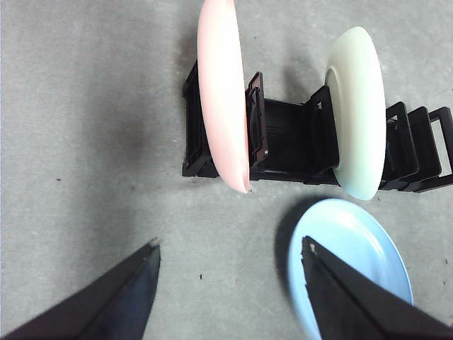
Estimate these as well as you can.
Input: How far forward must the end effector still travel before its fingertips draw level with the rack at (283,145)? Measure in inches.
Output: Approx. 12.6 inches.
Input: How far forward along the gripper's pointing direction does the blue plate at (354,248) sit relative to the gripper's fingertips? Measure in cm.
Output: Something like 26.4 centimetres.
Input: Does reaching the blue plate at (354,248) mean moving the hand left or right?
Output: My answer: right.
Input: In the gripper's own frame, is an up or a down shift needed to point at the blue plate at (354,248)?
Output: Go down.
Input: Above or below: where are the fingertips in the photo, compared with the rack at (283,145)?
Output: In the photo, the fingertips are below the rack at (283,145).
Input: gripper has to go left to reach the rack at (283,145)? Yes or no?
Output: no
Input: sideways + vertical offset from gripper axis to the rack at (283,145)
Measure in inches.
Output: Shift 2.7 inches to the right and 2.0 inches down.
